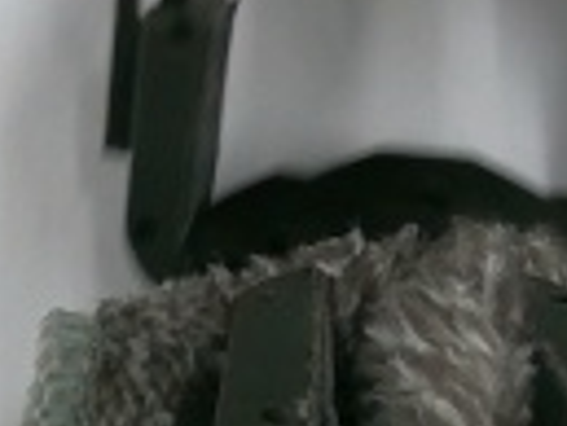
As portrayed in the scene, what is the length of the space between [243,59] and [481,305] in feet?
0.29

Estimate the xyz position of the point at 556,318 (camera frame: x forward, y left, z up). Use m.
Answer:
(0.087, -0.025, -0.010)

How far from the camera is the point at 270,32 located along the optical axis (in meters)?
0.17

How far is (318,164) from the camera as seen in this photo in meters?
0.16

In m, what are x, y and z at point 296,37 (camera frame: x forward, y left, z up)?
(0.167, -0.003, 0.030)

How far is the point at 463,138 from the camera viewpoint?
163 mm

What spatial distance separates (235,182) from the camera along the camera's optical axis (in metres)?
0.16

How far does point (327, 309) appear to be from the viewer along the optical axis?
0.294 ft

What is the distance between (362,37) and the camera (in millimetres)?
168

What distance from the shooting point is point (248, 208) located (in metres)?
0.12

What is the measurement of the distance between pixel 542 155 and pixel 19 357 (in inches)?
3.61

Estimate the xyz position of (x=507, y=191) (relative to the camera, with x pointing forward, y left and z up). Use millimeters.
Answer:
(118, -28, 3)

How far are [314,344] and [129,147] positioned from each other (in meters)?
0.06

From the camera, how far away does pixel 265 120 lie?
16.1cm

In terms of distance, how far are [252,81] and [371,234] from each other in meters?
0.06

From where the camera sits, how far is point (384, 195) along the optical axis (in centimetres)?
11.6
